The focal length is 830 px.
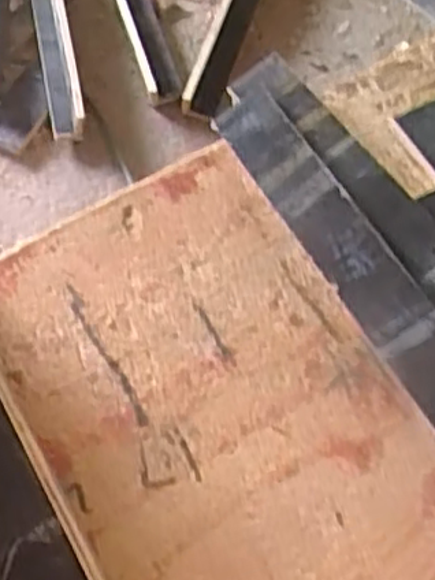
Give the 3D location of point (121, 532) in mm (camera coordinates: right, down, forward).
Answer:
(-61, 152, 522)

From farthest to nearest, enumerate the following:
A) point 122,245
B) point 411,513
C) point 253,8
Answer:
point 253,8 → point 122,245 → point 411,513

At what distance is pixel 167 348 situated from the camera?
1.898 ft

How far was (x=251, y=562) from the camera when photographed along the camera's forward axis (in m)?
0.52

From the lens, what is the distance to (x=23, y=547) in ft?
1.50

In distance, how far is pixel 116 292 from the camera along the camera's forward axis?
595mm

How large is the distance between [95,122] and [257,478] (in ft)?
3.84

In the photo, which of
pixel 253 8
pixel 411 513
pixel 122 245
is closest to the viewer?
pixel 411 513

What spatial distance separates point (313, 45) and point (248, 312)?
3.702ft

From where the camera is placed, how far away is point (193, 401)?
56.2 cm

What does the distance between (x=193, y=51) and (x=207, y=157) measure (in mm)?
985

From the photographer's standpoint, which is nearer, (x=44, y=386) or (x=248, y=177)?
(x=44, y=386)

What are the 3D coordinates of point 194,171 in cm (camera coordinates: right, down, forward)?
(-1.8, -9.2, 64.5)

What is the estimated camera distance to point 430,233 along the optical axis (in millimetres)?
602

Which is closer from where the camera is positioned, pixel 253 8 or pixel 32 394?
pixel 32 394

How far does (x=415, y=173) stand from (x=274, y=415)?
23.0cm

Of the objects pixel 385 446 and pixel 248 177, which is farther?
pixel 248 177

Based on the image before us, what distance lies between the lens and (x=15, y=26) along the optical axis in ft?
5.12

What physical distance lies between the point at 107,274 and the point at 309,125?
198 mm

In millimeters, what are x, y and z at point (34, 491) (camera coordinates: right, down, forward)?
(-104, 115, 467)

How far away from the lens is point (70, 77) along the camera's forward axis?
144.4 cm

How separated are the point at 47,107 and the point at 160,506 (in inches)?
41.95

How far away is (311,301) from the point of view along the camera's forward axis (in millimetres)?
603
